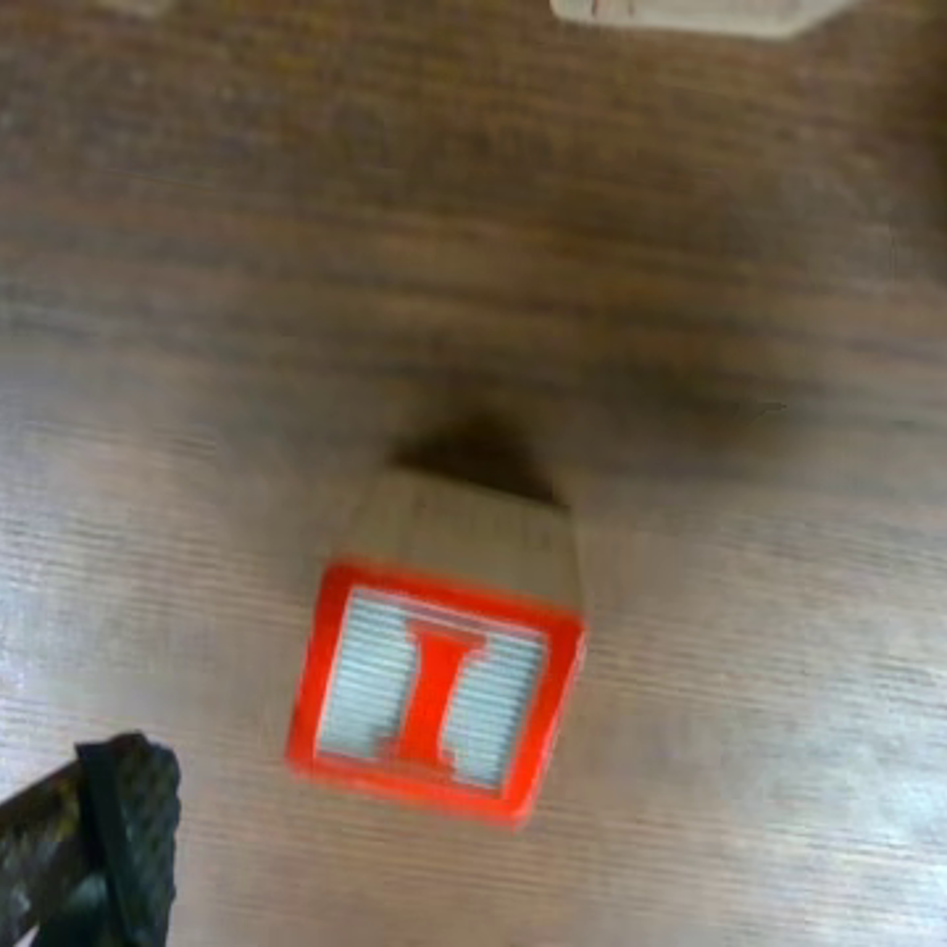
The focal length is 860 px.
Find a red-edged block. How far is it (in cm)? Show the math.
Position in the image: (443, 658)
Endpoints: (309, 662), (557, 720)
Size in pixels = √((557 - 309)² + (720 - 662)²) = 255 px
True size ≈ 2.9 cm
Depth = focal length · true size / size in pixels = 860 · 2.9 / 255 = 9.8 cm
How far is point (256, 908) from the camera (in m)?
0.146
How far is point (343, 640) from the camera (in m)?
0.095
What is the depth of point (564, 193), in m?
0.109
